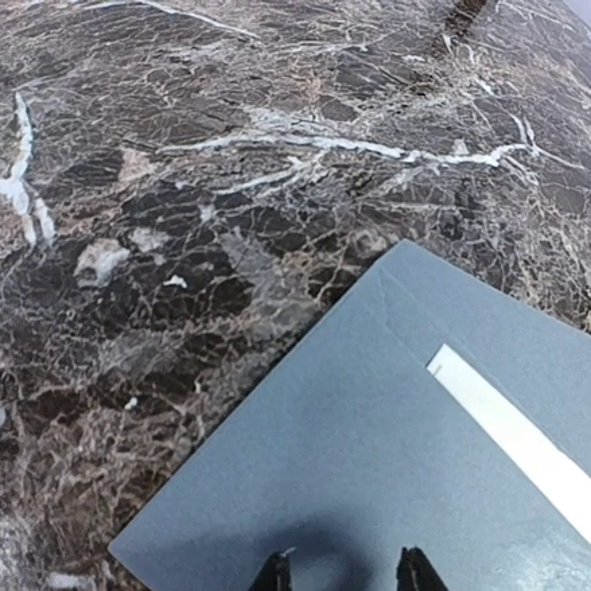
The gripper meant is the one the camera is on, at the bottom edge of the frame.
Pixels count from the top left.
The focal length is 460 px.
**What horizontal-and-vertical displacement aligns the gripper with the envelope?**
Shift 0.003 m right and 0.008 m up.

**How far ahead, along the approach direction, is the envelope from the gripper fingers?**
About 0.030 m.

